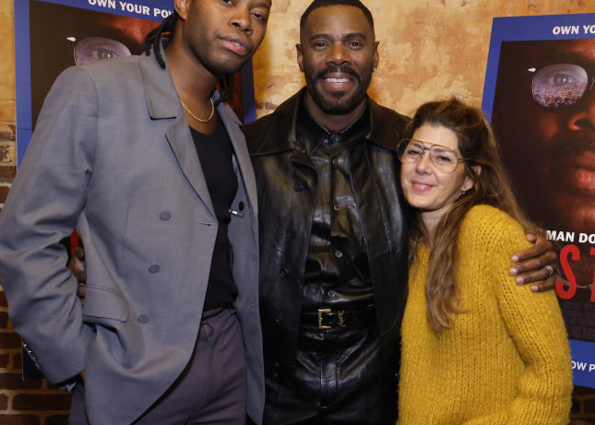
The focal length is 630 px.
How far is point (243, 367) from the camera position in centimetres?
182

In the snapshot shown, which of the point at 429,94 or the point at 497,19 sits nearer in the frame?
the point at 497,19

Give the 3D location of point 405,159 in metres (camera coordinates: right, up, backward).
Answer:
(0.33, 0.16, -1.86)

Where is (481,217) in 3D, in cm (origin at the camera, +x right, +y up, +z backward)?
(50, -1, -168)

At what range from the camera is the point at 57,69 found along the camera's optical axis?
2.21m

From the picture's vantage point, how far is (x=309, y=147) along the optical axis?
2.16 m

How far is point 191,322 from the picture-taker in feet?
5.28

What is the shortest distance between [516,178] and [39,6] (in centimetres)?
180

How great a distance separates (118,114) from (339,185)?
2.57ft

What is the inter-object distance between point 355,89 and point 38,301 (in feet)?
3.88

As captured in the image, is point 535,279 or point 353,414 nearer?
point 535,279

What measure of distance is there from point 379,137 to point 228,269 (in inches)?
28.5

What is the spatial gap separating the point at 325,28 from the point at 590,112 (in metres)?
1.02

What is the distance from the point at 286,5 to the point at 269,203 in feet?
4.16

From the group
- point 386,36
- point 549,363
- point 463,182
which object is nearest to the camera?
point 549,363

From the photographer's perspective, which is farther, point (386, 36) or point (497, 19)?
point (386, 36)

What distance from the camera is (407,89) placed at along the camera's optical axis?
3.00 m

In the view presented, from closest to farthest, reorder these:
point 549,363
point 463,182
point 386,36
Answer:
point 549,363 < point 463,182 < point 386,36

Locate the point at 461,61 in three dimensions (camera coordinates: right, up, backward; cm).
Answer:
(80, 73, -299)

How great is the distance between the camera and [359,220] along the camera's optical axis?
2.05 m

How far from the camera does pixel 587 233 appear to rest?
2212mm

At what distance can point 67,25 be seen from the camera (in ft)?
7.36

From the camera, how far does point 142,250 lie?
5.19 ft
